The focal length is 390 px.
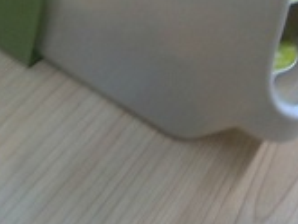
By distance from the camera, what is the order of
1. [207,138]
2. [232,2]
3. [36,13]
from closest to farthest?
1. [232,2]
2. [36,13]
3. [207,138]

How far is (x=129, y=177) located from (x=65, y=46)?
0.07m

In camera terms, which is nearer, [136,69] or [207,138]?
[136,69]

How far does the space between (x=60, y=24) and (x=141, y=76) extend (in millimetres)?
46

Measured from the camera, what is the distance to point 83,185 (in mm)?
182

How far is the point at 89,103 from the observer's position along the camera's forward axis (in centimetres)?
20.7

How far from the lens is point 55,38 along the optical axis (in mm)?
191

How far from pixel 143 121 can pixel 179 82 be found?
4.9 cm

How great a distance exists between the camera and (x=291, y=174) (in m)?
0.19

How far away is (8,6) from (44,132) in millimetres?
65

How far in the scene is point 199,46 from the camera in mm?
135

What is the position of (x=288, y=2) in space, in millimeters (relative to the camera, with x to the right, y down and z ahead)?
(37, -29, 104)

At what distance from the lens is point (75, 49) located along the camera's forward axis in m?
0.19

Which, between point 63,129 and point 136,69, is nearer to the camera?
point 136,69

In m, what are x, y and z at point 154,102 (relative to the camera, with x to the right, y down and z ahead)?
(0.002, -0.005, 0.181)

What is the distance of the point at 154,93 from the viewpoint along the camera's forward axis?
17.5 centimetres

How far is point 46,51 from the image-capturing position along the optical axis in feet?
0.68

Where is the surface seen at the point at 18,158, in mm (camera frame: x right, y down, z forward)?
(-63, 22, 188)

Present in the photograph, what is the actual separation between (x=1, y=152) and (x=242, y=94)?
0.390ft

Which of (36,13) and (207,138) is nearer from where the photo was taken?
(36,13)

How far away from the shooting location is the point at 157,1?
13.0 cm

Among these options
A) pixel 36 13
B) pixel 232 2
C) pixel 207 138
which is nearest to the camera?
pixel 232 2

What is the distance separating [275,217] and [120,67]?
93 mm
